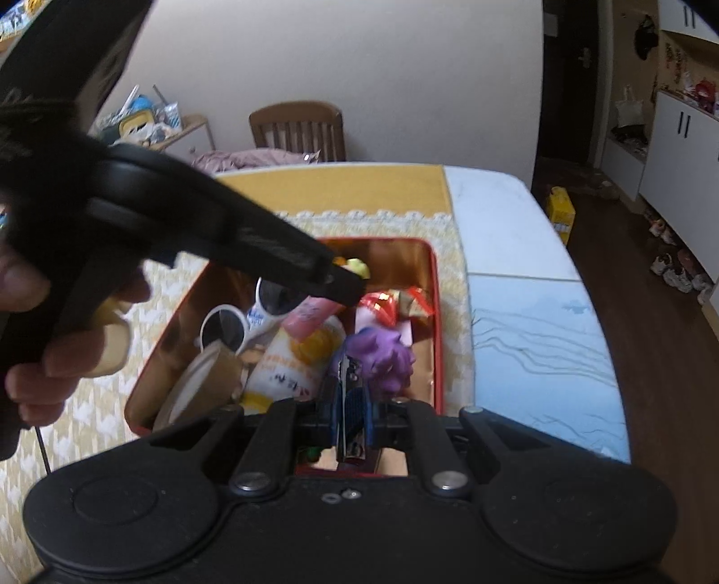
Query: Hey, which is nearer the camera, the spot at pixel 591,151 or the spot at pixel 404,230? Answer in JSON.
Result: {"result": "spot at pixel 404,230"}
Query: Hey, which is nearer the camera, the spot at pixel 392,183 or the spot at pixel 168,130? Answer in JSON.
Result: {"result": "spot at pixel 392,183"}
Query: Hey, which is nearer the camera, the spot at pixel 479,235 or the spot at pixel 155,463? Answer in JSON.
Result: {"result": "spot at pixel 155,463"}
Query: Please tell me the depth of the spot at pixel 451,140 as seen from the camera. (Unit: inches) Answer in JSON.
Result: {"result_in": 42.8}
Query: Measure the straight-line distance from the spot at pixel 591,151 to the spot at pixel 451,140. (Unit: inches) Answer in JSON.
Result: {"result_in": 85.1}
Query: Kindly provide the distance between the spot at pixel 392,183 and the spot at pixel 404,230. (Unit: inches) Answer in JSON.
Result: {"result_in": 5.2}
